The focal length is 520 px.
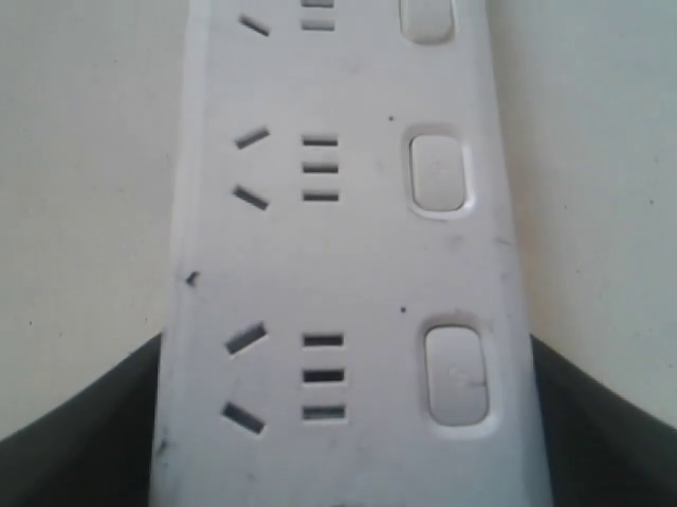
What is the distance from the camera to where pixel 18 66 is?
0.20 metres

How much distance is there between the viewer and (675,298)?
148mm
